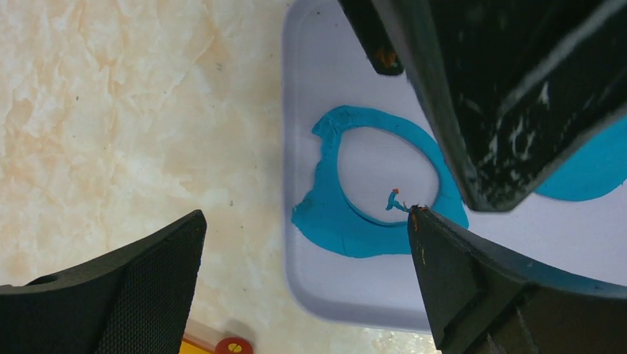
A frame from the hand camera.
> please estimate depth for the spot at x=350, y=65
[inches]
That's 8.8 inches.
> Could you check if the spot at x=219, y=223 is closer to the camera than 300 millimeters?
yes
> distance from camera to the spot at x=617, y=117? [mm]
Close to 65 millimeters.
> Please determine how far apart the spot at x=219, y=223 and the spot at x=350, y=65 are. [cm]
It's about 14.7 centimeters.
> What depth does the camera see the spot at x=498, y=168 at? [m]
0.072 meters.
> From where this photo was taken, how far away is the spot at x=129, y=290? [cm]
Roughly 8.2 centimeters from the viewpoint.
